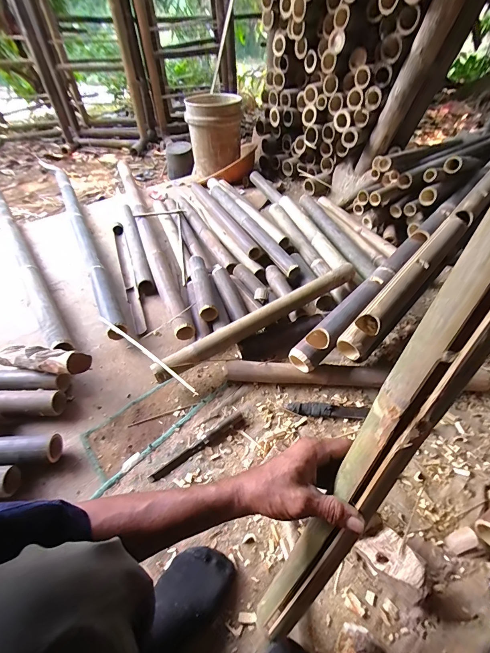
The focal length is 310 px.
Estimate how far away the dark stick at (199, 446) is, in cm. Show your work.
Edges: (149, 480), (243, 416)
True span: about 26.2 cm
Span in pixels = sqrt((243 - 149)^2 + (480 - 416)^2) = 114 px
Distance from the camera = focal length * true span / span in pixels = 310 * 26.2 / 114 = 71.2 cm
